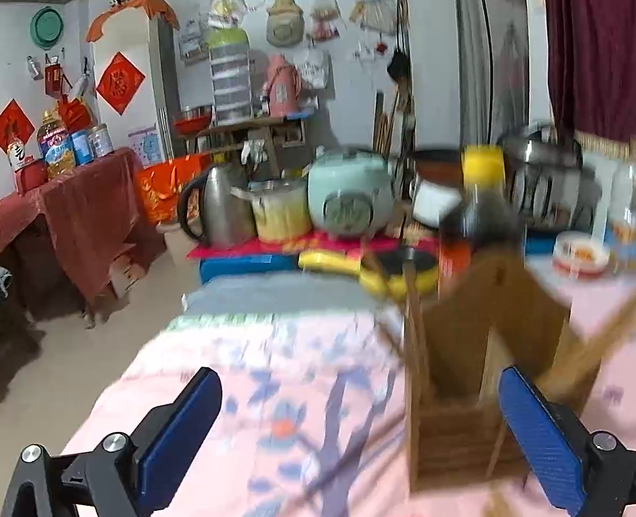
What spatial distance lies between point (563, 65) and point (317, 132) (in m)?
1.719

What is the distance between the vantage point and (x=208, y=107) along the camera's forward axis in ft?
5.914

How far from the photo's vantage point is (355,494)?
248 millimetres

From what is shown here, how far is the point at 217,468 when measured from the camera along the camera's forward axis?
0.287 meters

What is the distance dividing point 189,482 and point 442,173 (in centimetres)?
73.1

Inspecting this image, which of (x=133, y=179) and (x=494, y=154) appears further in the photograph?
(x=133, y=179)

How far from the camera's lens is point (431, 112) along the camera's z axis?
1923 millimetres

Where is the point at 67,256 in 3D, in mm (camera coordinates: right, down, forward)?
(-1122, -24, 1235)

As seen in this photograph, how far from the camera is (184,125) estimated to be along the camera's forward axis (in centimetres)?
178.0

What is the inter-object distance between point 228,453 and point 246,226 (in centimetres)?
69.0

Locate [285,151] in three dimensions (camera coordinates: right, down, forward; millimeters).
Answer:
(-215, -667, 2082)

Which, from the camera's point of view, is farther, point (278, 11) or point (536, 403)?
point (278, 11)

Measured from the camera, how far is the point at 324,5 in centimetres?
179.6

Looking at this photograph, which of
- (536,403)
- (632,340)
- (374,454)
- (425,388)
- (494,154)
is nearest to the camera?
(536,403)

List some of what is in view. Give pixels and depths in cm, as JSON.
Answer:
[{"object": "wooden utensil holder", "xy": [478, 385], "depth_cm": 25.1}, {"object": "pink flowered tablecloth", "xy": [276, 452], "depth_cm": 30.2}]

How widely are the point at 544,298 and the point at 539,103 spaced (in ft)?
3.555

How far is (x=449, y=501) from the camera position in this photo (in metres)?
0.224

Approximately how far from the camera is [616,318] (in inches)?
6.38
